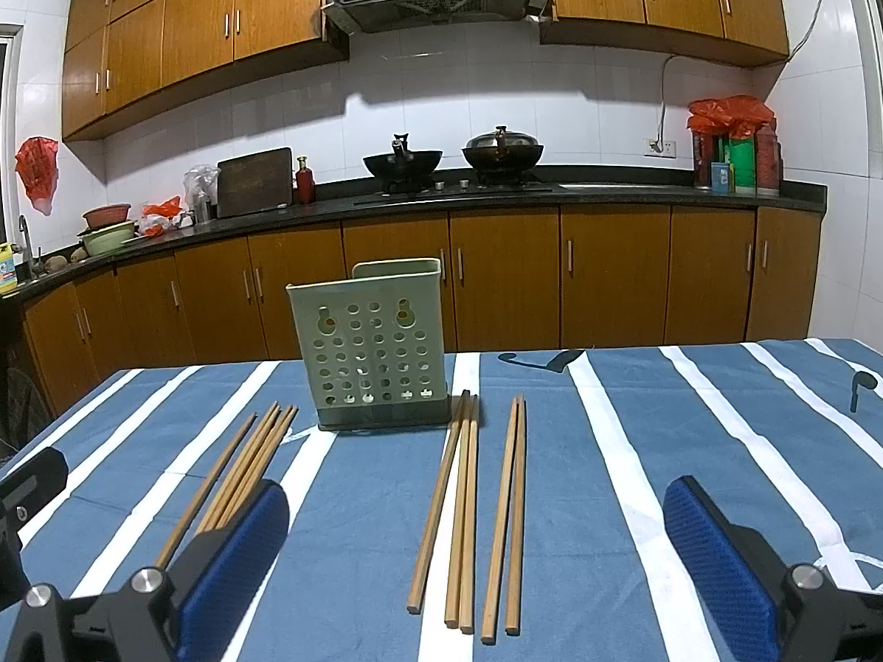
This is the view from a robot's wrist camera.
### Measure the width of the green perforated utensil holder from the image. Roughly is fine.
0.12 metres

### how far the chopstick seen at <216, 471> from the green perforated utensil holder seen at <368, 332>
Roughly is fine.
0.18 metres

